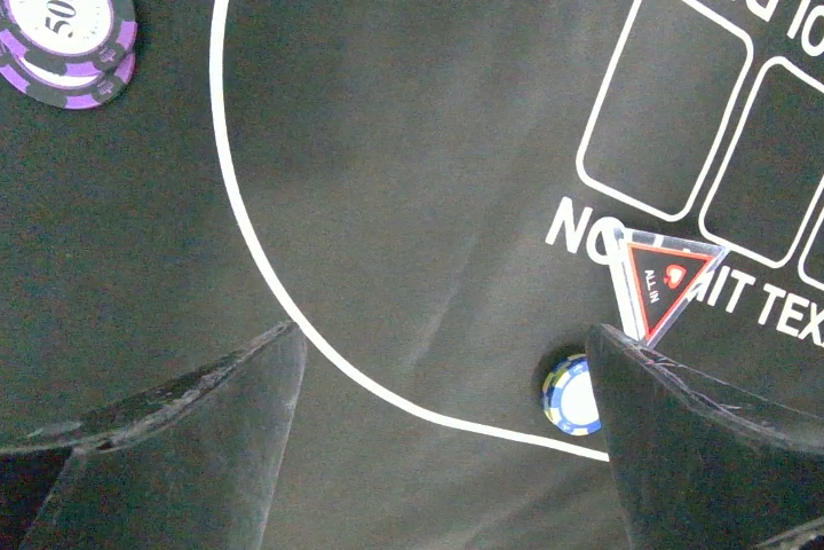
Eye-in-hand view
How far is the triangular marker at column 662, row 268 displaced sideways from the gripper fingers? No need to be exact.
right: 0.10 m

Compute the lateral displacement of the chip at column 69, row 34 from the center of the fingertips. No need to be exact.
left: 0.12 m

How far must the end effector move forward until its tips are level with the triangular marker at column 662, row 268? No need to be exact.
0.07 m

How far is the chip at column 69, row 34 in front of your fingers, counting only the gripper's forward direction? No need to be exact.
0.07 m

